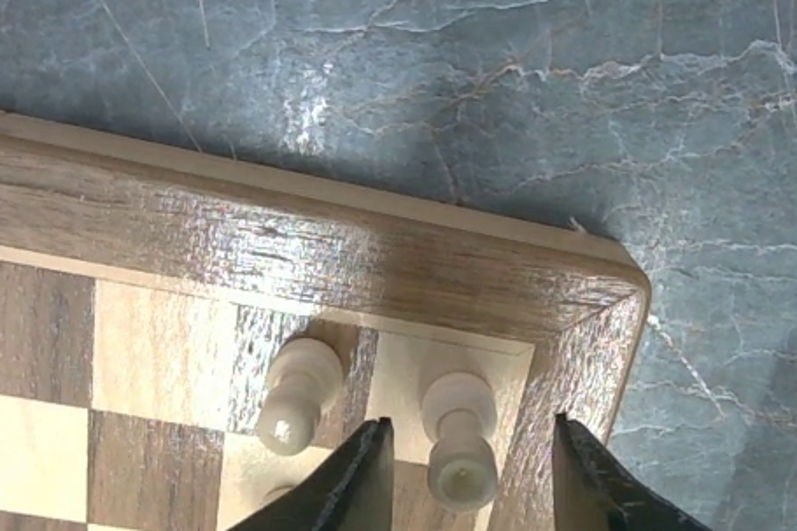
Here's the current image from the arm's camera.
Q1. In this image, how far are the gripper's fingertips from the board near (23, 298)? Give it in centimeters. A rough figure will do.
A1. ~10cm

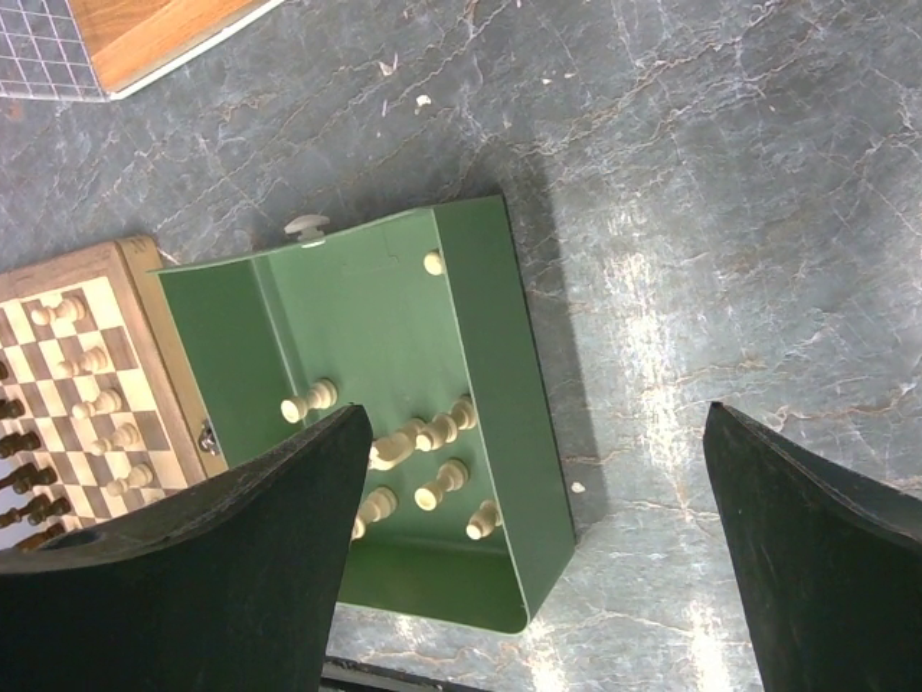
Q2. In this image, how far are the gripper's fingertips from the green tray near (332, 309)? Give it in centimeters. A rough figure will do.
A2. ~24cm

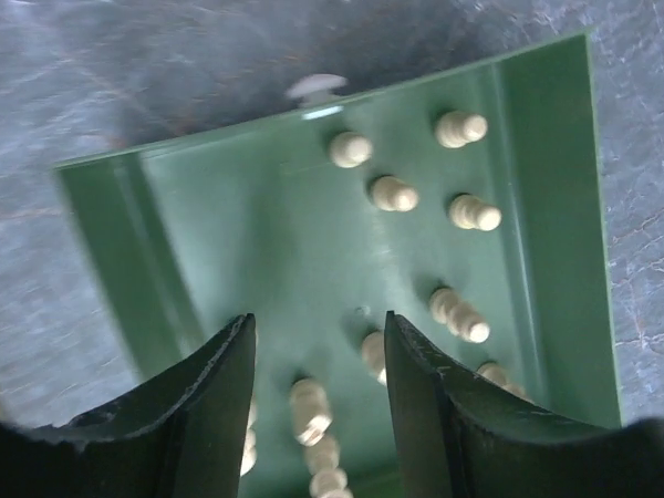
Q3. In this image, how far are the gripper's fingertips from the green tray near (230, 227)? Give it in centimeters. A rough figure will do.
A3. ~9cm

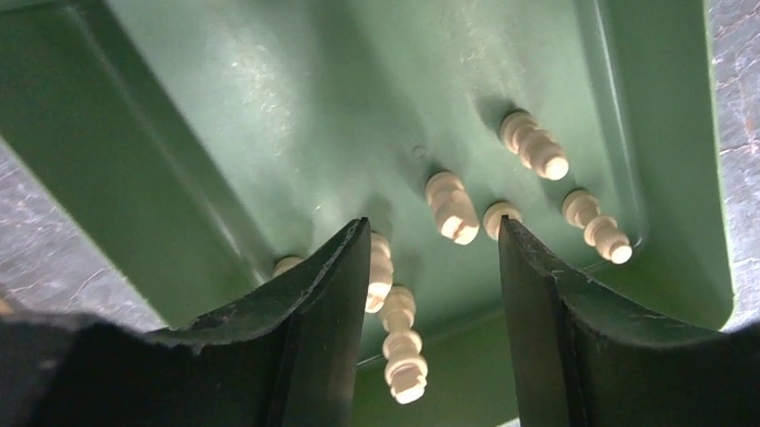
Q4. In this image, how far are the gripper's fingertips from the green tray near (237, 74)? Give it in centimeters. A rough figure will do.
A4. ~9cm

